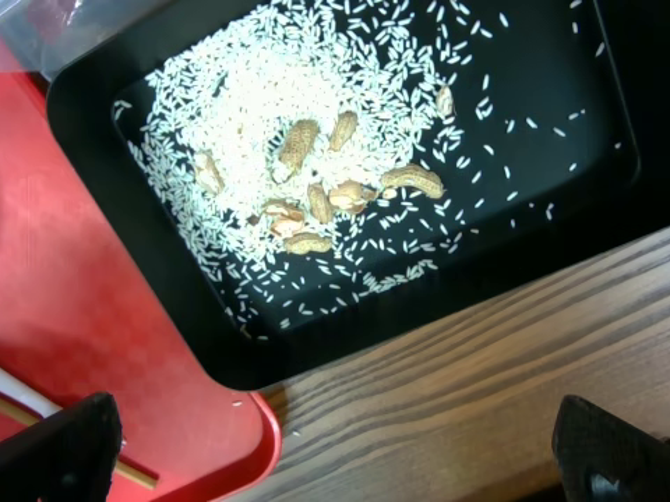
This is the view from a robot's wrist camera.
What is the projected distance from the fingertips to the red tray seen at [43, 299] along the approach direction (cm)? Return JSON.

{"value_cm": 17.2}

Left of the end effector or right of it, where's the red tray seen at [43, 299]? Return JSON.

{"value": "left"}

